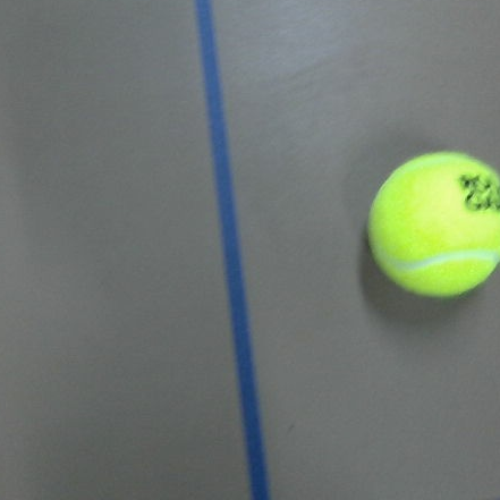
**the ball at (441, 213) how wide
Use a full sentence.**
Edge to edge, the ball at (441, 213) spans 6.3 cm.

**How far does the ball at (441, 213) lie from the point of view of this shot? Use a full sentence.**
The estimated depth of the ball at (441, 213) from the camera is 23.0 cm.

